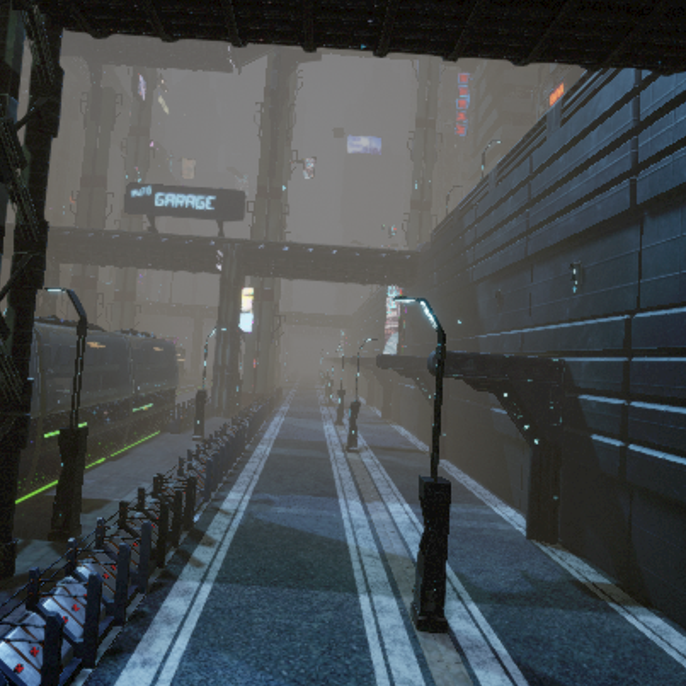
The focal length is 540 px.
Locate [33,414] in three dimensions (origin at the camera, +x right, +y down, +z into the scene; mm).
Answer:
(-9041, 2074, 15320)

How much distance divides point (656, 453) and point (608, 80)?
10.0m

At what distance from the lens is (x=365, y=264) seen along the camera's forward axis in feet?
124

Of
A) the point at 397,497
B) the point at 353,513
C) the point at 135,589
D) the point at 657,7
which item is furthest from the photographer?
the point at 397,497

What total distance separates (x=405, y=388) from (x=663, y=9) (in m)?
31.8

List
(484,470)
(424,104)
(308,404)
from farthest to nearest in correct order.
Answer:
(424,104) > (308,404) > (484,470)

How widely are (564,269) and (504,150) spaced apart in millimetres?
50375

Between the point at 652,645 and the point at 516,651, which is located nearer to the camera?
the point at 516,651

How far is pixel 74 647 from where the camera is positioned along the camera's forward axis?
23.9 ft

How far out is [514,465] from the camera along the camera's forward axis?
1897 cm

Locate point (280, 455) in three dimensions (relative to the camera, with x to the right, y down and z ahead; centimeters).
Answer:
(-292, 507, 2469)

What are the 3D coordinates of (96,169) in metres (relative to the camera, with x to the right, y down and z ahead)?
(-21.86, -15.35, 46.28)

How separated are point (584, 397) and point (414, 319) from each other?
24796 millimetres

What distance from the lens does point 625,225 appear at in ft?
43.3

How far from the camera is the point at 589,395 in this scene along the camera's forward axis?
46.3 feet

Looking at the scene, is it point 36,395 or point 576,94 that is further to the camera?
point 576,94

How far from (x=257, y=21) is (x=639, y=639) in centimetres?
1259

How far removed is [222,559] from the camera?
11765mm

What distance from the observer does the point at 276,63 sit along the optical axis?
41.3 m

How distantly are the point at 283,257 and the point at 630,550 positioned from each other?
95.0ft

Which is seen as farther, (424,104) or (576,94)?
(424,104)

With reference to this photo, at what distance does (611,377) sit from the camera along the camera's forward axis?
13.0 meters

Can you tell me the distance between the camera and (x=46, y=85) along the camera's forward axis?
984 centimetres
